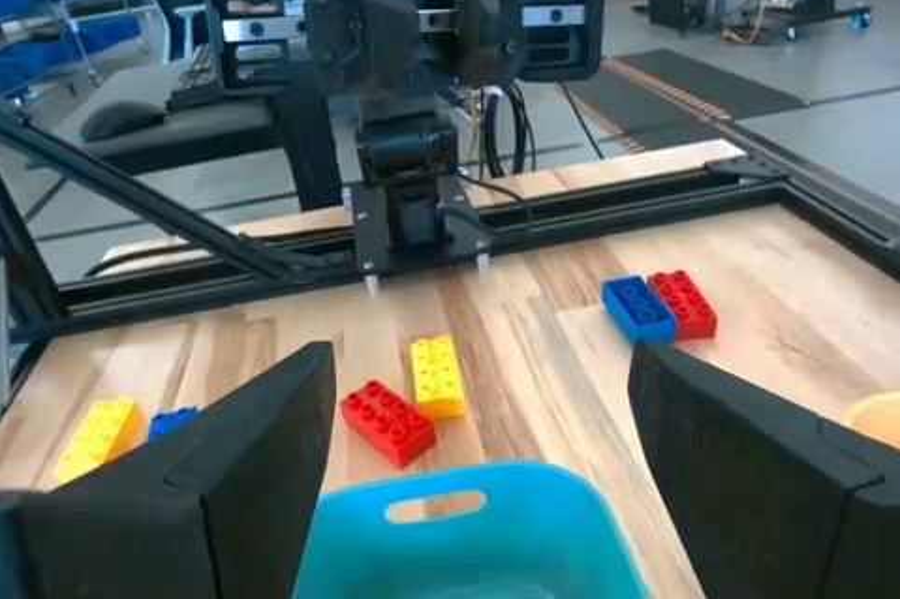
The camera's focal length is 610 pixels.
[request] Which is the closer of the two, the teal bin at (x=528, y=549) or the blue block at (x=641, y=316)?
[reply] teal bin
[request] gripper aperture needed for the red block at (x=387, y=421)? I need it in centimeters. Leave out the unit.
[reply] 3.5
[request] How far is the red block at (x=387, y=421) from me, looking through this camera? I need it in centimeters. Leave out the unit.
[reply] 39.3
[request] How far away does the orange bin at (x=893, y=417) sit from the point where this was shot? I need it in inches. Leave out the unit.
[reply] 11.3
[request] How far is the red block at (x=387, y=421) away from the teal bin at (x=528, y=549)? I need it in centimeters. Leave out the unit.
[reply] 12.9
